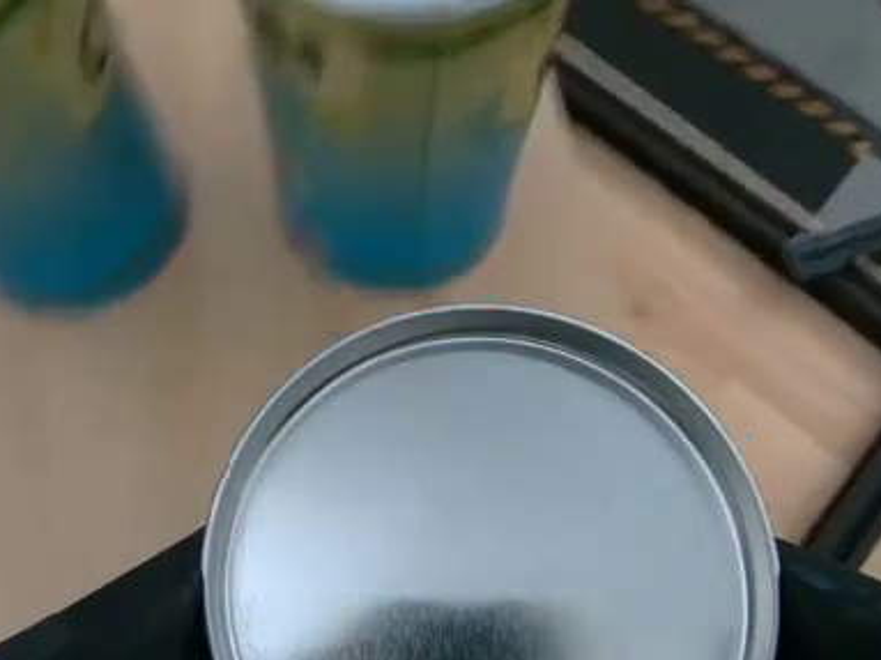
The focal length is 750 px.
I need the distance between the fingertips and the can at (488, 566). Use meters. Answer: 0.016
